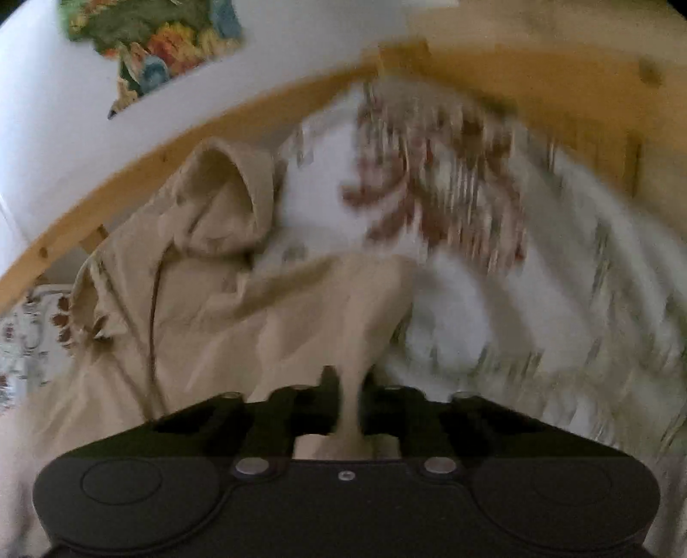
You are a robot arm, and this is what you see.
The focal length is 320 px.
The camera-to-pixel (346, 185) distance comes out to 0.241m.
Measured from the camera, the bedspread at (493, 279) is 0.191m away.
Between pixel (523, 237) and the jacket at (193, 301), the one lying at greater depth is the jacket at (193, 301).
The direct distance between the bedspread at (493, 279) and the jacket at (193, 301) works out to 0.225m.
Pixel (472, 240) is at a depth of 0.203m.
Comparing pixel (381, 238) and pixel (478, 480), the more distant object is pixel (381, 238).
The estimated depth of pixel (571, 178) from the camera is 0.179m.
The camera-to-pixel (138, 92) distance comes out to 0.327m.
